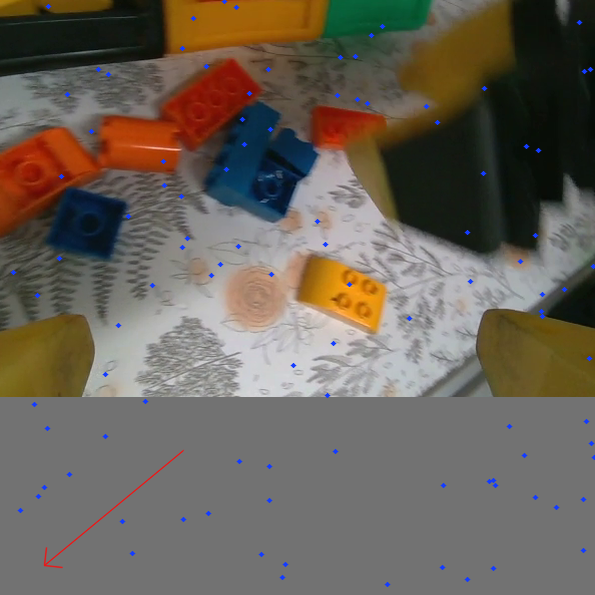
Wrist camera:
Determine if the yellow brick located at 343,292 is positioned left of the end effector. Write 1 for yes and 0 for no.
0
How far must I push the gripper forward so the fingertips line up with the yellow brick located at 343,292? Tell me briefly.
The yellow brick located at 343,292: 13 centimetres.
